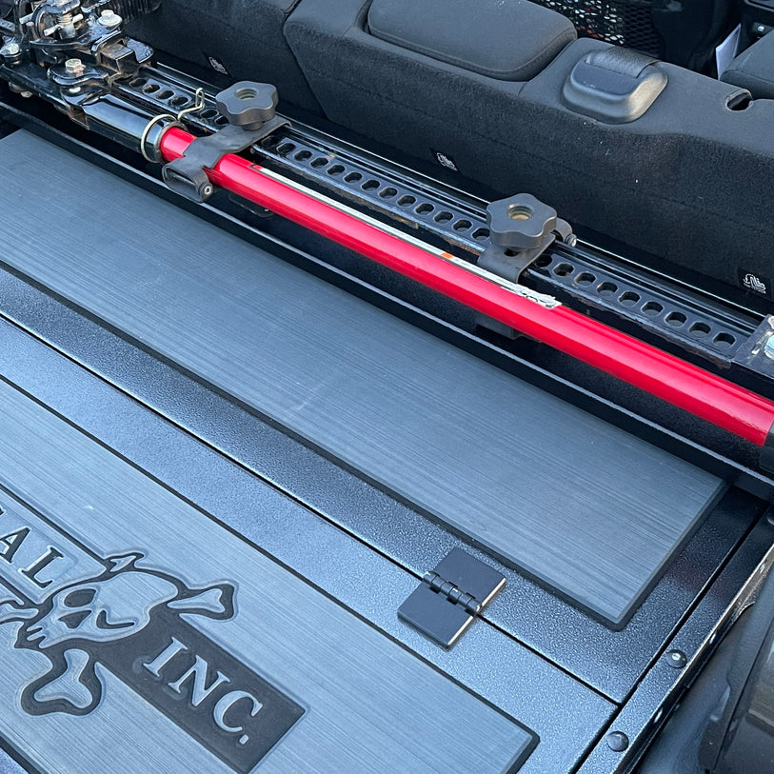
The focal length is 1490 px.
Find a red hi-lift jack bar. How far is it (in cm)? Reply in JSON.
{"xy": [535, 312], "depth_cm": 141.3}
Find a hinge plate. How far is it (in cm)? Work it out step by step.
Pixel: (451, 597)
Opposite edges: (417, 628), (488, 565)
Apparent span = √((488 - 417)² + (628 - 565)²) = 95 px
Physical span ≈ 8.6 cm
Distance from the camera = focal length · physical span / apparent span = 1490 · 8.6 / 95 = 134.9 cm
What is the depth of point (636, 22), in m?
1.86
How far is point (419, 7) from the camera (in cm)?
165.0
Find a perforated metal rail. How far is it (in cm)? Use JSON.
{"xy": [472, 229], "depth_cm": 150.0}
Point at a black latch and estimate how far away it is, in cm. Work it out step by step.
Pixel: (227, 139)
Opposite edges: (172, 188), (275, 87)
Apparent span = √((275 - 172)² + (188 - 87)²) = 144 px
Physical span ≈ 15.8 cm
Distance from the camera = focal length · physical span / apparent span = 1490 · 15.8 / 144 = 163.5 cm
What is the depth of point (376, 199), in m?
1.54
